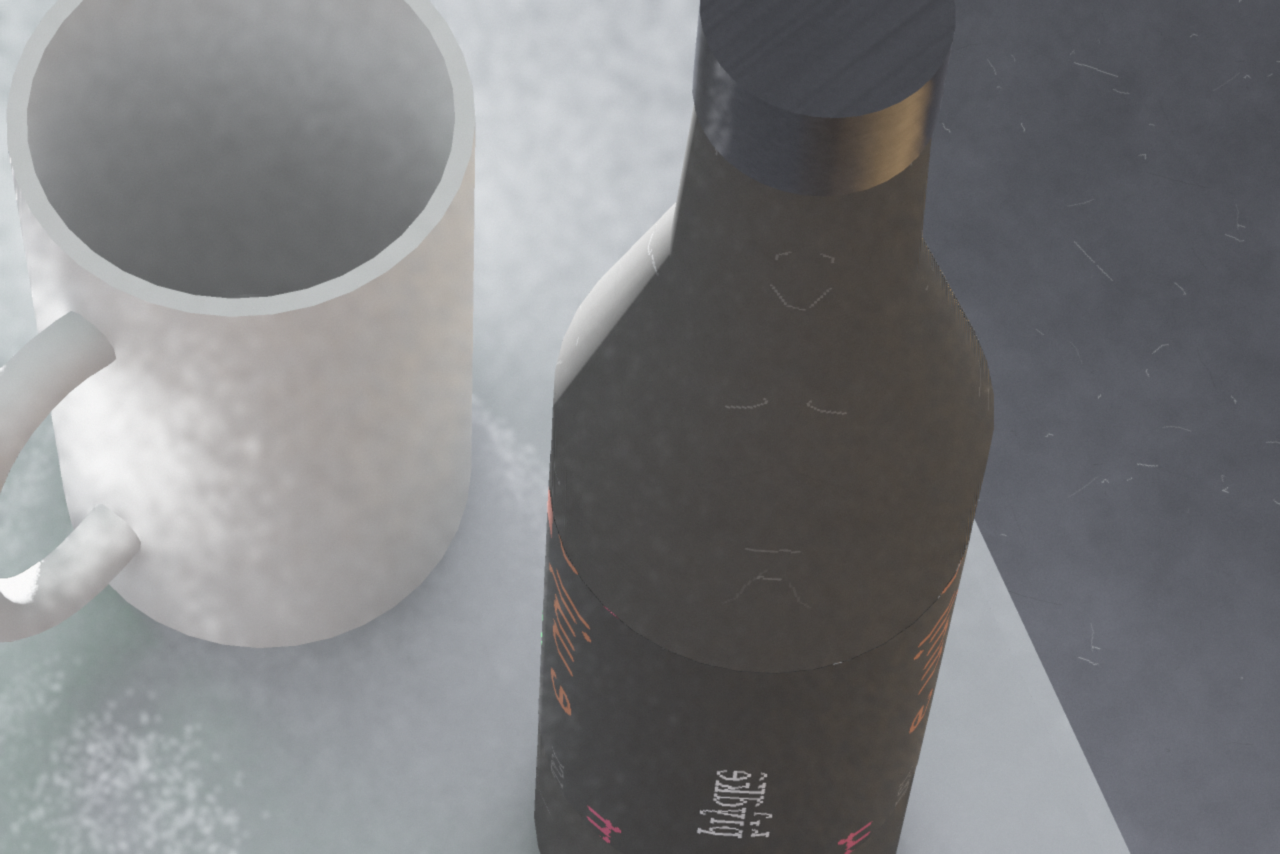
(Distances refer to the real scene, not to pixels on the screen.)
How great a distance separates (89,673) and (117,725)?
0.011 m

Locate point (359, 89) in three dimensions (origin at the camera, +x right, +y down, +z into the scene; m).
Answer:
(-0.044, -0.053, 0.680)

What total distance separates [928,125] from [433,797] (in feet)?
0.745

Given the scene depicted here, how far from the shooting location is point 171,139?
2.276ft

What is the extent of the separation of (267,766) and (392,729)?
0.021 metres

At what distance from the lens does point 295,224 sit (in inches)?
28.46

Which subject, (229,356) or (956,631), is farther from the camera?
(956,631)

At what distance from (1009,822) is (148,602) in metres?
0.146

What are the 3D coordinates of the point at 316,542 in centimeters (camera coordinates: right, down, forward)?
(-5.2, 1.8, 68.5)

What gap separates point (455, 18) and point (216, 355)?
163 millimetres

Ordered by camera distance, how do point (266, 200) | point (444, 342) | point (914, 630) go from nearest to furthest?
point (914, 630) → point (444, 342) → point (266, 200)

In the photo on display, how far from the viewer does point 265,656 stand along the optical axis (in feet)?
2.343

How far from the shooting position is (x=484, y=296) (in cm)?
74.9

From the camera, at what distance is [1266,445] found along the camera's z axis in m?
2.071

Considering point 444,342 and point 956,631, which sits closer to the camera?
point 444,342

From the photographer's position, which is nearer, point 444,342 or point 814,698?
point 814,698

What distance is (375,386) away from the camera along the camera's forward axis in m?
0.651

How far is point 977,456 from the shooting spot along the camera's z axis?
57.6cm

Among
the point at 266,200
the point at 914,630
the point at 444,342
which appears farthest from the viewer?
the point at 266,200

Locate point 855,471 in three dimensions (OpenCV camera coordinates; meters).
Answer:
(0.028, 0.006, 0.556)

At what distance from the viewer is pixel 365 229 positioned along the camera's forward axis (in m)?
0.716

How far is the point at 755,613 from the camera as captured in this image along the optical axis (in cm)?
57.3

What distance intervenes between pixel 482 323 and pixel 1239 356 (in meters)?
1.386
